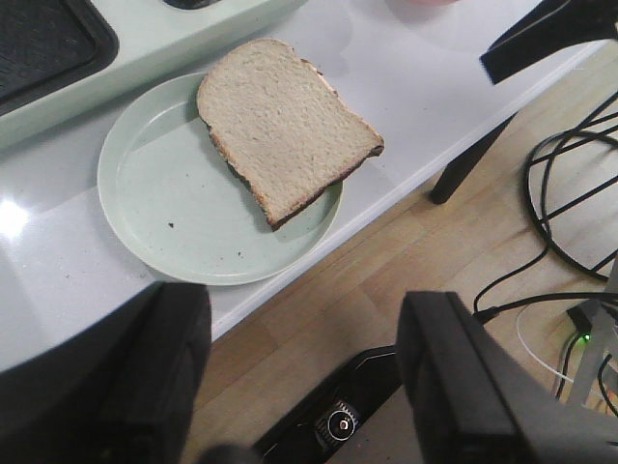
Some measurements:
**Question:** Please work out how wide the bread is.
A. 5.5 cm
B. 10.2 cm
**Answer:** B.

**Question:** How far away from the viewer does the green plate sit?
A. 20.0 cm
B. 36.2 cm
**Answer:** B.

